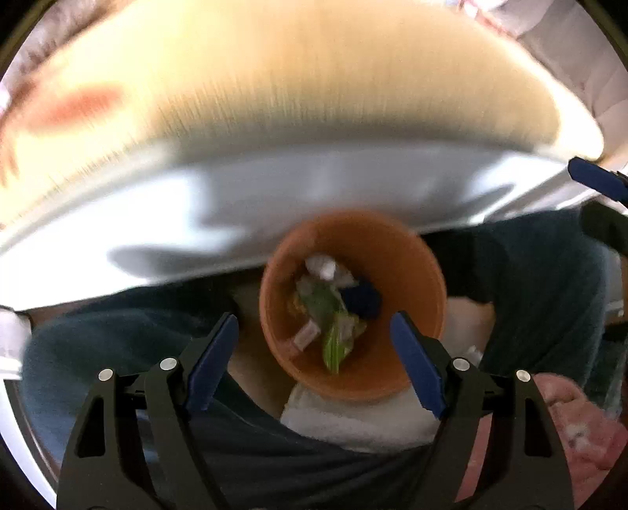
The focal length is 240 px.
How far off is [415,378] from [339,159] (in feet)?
0.572

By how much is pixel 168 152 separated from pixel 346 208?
9.15 inches

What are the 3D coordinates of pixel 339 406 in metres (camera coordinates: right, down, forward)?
(0.029, 0.187, 0.255)

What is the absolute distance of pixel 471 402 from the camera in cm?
4.8

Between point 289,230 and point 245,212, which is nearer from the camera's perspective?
point 245,212

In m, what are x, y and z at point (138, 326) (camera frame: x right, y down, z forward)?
(-0.151, 0.061, 0.159)

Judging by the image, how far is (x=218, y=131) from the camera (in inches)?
3.60

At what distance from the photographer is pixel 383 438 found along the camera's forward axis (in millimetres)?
209

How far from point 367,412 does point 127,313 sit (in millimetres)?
286

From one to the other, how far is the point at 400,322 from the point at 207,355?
3.32 inches

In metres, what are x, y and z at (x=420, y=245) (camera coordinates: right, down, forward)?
(0.139, -0.013, 0.301)

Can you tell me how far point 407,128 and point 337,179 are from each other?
4.48 inches

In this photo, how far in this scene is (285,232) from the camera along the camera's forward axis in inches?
13.21

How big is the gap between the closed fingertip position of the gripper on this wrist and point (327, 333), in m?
0.279

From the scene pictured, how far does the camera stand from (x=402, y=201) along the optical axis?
31.5cm

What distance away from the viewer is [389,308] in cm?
42.4

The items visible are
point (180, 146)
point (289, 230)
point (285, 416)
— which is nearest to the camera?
point (180, 146)

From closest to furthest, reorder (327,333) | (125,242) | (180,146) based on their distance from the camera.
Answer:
1. (180,146)
2. (125,242)
3. (327,333)

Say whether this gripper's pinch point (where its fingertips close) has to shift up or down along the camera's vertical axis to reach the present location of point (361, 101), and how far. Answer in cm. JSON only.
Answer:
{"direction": "up", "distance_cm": 10.4}

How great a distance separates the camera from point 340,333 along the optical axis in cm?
37.7

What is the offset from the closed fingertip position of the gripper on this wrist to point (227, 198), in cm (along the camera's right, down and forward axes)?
(-8.3, -8.8, 8.2)

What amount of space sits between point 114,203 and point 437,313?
15.12 inches

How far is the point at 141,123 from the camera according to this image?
67 millimetres

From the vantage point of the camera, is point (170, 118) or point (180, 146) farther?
point (180, 146)

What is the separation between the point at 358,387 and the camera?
27.2cm

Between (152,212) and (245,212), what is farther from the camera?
(245,212)

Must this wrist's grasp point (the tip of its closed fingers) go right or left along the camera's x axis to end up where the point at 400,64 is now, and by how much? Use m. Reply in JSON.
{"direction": "right", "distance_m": 0.039}
